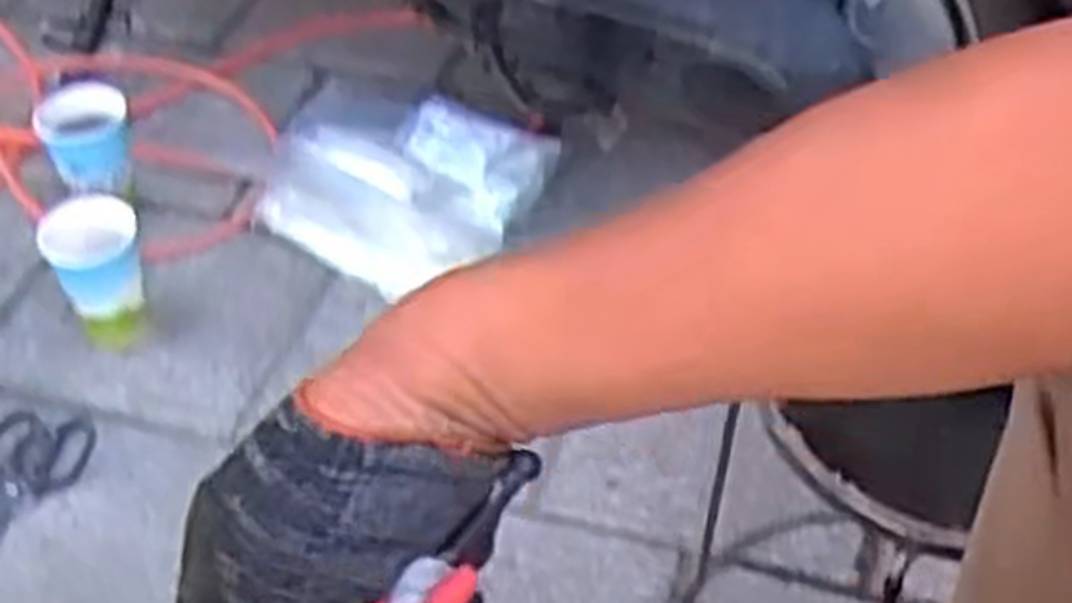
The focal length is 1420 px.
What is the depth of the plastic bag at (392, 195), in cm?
127.6
